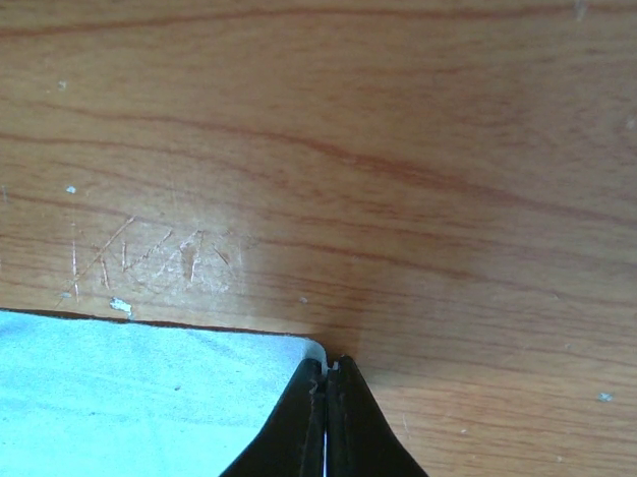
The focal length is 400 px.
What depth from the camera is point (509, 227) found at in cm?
7.5

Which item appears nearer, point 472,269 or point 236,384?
point 472,269

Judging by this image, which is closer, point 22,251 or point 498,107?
point 498,107

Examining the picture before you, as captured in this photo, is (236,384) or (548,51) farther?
(236,384)

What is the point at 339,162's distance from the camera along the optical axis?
7.2cm

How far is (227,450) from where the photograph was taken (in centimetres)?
11.4

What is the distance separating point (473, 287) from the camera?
81 mm

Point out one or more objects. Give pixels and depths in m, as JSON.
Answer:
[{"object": "cloth", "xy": [149, 402], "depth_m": 0.108}]

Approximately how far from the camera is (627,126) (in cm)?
6.5

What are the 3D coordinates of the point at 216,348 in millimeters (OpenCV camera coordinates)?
(-25, 26, 96)

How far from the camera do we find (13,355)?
0.104 meters

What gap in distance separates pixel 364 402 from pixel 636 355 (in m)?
0.063

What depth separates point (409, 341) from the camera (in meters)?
0.089

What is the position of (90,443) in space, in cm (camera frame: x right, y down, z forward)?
(-6.9, 6.2, 11.9)

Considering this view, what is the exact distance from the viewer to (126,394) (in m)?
0.108

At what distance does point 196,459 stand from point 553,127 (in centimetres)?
12.4

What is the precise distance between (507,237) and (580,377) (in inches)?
1.66
